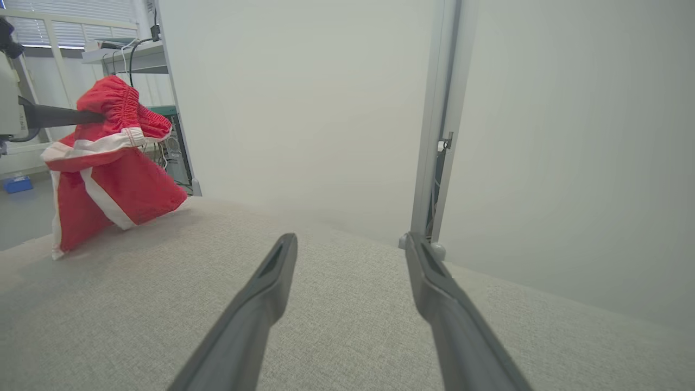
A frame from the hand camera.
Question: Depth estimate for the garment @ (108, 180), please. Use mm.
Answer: 360

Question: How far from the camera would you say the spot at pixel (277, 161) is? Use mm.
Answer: 822

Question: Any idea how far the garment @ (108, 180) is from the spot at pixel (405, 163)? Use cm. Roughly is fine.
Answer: 52

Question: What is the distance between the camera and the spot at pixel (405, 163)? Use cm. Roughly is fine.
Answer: 60

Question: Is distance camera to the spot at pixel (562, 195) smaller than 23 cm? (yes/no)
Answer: no

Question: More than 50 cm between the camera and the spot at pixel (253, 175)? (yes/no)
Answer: yes

